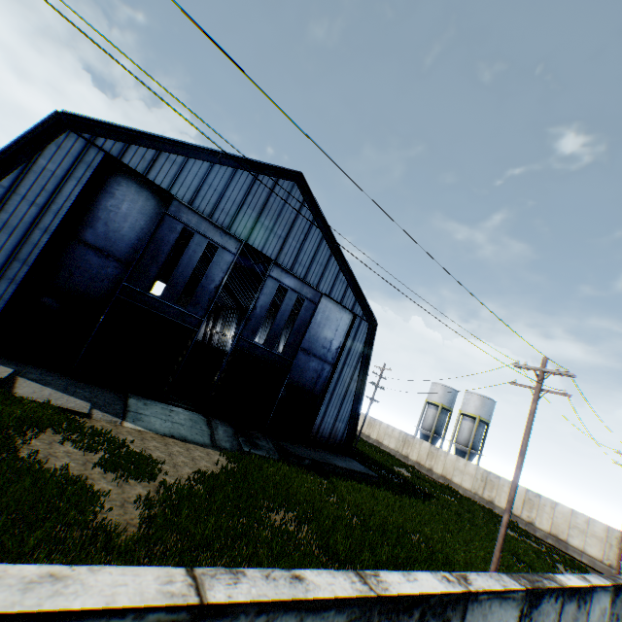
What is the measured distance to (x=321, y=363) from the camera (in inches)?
925

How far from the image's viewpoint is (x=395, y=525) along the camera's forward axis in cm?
1512

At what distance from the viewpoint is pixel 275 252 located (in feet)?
68.8

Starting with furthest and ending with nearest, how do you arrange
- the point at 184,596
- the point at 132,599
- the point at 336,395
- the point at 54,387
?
the point at 336,395, the point at 54,387, the point at 184,596, the point at 132,599

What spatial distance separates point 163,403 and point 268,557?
1129cm

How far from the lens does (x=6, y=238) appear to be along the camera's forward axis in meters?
13.7

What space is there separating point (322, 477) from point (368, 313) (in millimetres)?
13340

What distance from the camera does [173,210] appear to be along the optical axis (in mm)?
17250

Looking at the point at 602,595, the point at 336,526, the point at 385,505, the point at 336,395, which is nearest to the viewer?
the point at 602,595

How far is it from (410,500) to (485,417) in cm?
2861

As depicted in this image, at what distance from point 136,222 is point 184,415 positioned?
425 inches

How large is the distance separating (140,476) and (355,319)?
1813 cm

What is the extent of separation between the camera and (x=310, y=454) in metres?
20.2

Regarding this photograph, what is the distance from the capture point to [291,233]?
2158 cm

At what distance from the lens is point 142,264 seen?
54.2 feet

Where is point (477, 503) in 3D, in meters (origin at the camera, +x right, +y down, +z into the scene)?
(17.82, 20.63, 33.25)

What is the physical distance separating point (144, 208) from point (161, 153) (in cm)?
316

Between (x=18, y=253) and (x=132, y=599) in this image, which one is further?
(x=18, y=253)

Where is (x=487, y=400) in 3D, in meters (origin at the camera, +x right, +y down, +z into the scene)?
(24.87, 12.67, 43.84)

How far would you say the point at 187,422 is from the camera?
53.9ft

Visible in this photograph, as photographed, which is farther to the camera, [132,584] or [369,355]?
[369,355]

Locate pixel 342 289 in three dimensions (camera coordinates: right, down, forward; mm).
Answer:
(2471, -1711, 24328)

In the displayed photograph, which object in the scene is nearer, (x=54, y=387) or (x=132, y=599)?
(x=132, y=599)
